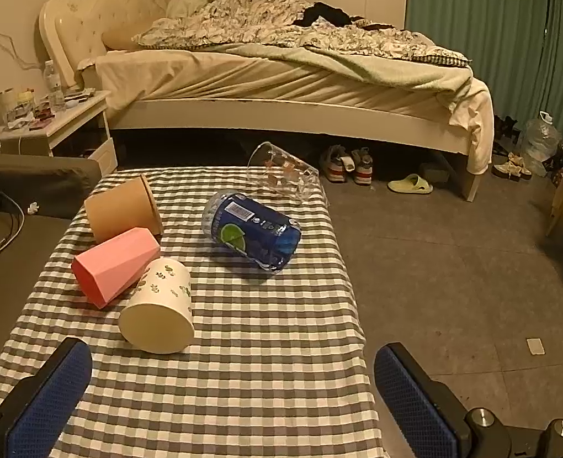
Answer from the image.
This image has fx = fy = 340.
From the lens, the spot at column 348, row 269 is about 46 inches away.
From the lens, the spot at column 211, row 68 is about 52 inches away.
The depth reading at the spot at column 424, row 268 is 47 inches.
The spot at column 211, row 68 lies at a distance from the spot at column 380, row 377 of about 57 inches.
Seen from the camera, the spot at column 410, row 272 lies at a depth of 46 inches.
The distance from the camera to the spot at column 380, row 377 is 4 inches.
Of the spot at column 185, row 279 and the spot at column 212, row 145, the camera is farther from the spot at column 212, row 145.
